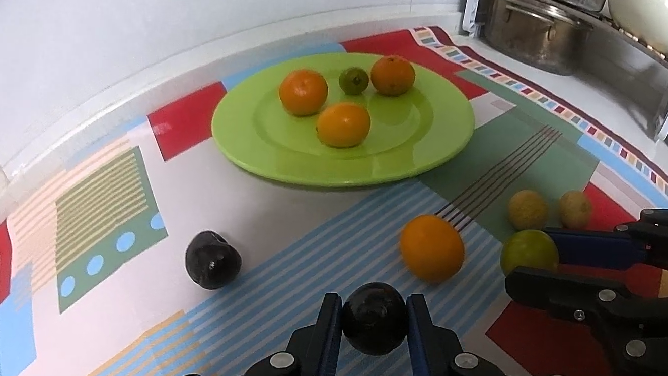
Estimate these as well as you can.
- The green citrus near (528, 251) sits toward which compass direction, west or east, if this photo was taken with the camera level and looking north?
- east
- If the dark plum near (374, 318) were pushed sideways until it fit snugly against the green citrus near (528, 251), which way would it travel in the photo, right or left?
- right
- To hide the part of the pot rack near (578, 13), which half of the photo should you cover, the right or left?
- right
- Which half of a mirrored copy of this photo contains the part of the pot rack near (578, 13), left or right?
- left
